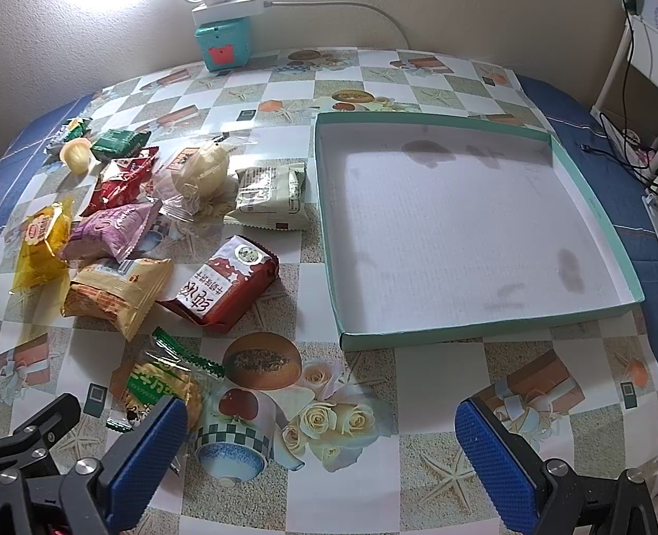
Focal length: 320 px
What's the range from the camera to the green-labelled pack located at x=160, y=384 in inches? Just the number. 6.6
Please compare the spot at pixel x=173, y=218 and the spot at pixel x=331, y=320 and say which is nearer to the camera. spot at pixel x=331, y=320
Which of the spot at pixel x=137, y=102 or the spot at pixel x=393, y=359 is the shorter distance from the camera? spot at pixel x=393, y=359
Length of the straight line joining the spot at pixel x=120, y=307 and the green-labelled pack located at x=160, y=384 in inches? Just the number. 2.3
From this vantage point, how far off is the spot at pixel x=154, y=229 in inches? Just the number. 10.4
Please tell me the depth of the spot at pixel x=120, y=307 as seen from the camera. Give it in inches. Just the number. 7.1
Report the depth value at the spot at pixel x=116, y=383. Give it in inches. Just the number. 7.4
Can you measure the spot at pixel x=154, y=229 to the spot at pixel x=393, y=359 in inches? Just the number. 9.1
